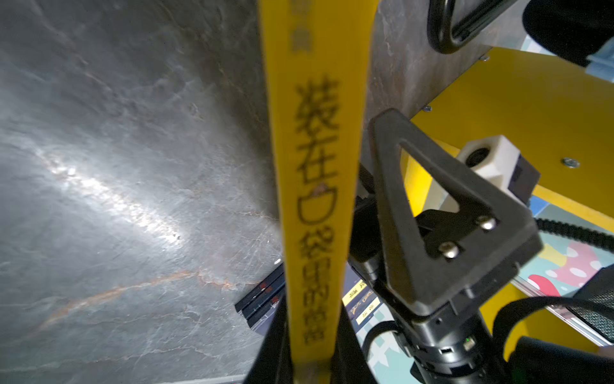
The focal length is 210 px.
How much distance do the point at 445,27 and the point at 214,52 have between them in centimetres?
19.7

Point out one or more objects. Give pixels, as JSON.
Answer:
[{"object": "yellow book", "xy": [315, 139]}]

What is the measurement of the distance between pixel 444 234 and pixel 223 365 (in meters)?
0.31

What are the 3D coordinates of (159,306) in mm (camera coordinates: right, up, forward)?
(-110, -83, 157)

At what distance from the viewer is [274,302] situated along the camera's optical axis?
222 millimetres

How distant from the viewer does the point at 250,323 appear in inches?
8.43

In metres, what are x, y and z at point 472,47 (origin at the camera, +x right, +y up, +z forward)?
(0.202, 0.162, 0.266)

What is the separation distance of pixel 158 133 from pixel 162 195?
1.32 inches

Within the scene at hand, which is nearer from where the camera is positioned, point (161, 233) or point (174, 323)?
point (161, 233)

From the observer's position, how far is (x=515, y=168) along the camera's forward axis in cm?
14.8

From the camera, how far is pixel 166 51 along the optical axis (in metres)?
0.09

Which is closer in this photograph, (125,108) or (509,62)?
(125,108)

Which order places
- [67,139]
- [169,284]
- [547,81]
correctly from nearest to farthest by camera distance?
[67,139], [169,284], [547,81]

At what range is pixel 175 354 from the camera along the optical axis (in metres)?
0.20

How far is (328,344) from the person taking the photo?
0.213ft

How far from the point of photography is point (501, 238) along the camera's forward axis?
0.321ft

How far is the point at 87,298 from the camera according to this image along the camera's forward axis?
12.0 centimetres

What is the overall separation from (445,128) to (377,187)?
0.621 ft
